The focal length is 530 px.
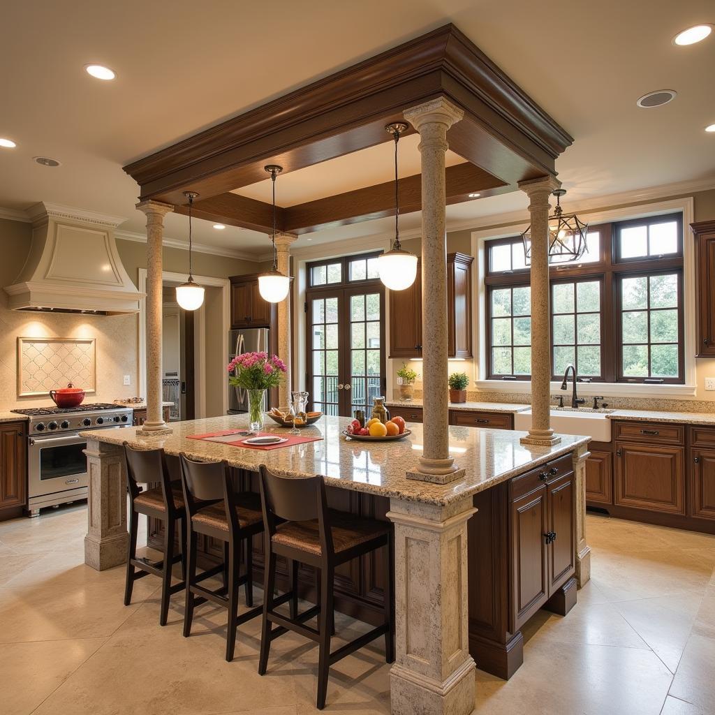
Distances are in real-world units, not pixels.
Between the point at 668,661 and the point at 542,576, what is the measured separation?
641 mm

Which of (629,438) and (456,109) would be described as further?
(629,438)

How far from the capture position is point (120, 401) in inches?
223

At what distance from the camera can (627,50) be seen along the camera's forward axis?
2.49m

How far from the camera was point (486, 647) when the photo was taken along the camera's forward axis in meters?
2.42

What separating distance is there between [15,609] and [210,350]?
14.6 feet

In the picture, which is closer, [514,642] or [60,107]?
[514,642]

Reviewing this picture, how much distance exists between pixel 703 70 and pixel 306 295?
518cm

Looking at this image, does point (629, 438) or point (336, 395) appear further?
point (336, 395)

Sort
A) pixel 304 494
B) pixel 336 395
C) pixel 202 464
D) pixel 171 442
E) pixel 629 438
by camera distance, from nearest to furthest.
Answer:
pixel 304 494 < pixel 202 464 < pixel 171 442 < pixel 629 438 < pixel 336 395

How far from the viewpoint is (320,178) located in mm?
4105

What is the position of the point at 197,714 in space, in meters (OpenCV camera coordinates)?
(-0.64, 1.43, 2.12)

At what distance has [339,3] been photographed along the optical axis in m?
2.11

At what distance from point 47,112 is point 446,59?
7.53 ft

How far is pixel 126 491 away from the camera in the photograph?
373 cm

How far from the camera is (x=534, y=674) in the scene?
2400 millimetres

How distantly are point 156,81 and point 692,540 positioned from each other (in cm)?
475

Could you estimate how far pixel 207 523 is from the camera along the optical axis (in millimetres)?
2725

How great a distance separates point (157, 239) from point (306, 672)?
297 centimetres

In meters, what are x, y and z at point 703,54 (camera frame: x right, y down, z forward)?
(1.65, -1.45, 2.53)

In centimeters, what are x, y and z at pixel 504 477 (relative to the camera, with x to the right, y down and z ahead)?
(64, 52, 231)

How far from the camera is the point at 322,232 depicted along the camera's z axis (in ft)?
20.3

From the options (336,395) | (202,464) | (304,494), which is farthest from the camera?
(336,395)
